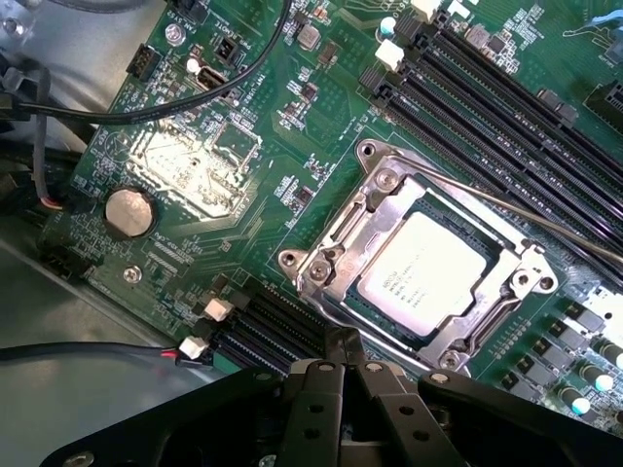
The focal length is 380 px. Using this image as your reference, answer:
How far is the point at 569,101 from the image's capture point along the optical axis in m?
0.15

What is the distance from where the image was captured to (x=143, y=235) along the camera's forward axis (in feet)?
0.53

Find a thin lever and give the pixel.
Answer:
(502, 203)

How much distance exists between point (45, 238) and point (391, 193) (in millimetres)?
152

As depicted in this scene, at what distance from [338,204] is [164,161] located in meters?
0.07

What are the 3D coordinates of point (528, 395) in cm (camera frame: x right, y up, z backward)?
(9.5, -6.9, -16.6)

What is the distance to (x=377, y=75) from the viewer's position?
0.13 metres

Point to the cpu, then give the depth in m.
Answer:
[423,274], 0.155 m

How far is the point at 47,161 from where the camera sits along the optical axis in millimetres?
167

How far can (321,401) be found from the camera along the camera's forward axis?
0.09 m

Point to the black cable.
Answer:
[257, 64]

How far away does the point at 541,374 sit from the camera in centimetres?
16.3

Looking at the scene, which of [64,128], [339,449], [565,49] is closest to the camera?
[339,449]

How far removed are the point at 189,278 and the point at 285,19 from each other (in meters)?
0.11

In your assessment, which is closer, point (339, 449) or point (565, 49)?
point (339, 449)

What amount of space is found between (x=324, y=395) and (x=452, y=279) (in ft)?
0.28

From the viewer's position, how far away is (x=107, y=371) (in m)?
0.16

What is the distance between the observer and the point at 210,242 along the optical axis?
0.542ft

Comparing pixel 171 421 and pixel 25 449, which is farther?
pixel 25 449

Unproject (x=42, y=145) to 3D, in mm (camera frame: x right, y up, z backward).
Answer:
(-94, 33, -133)
